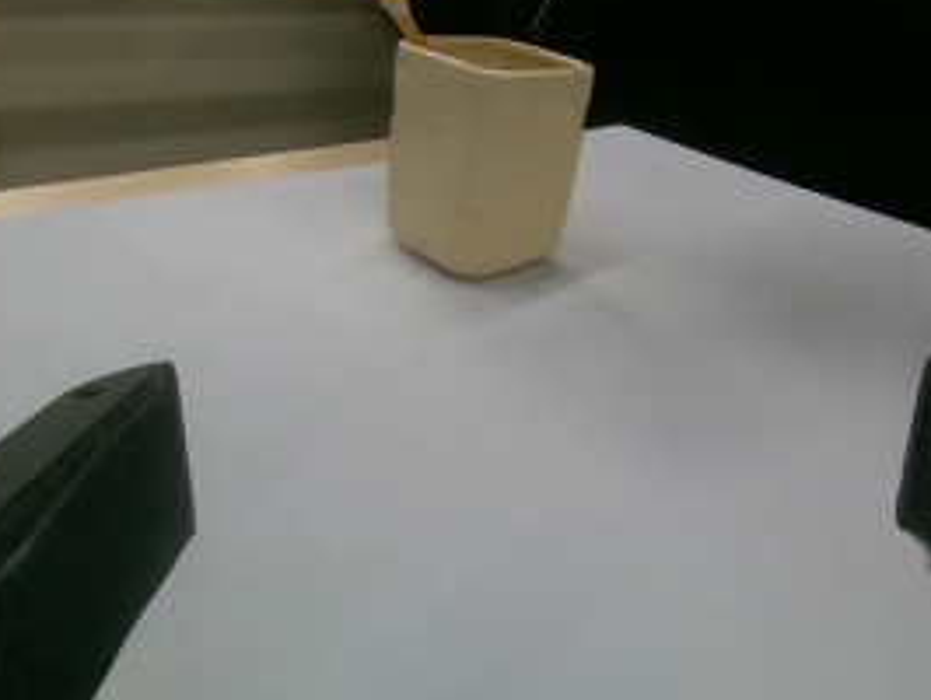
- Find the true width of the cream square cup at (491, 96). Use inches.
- 3.8 in
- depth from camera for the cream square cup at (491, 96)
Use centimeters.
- 35.1 cm
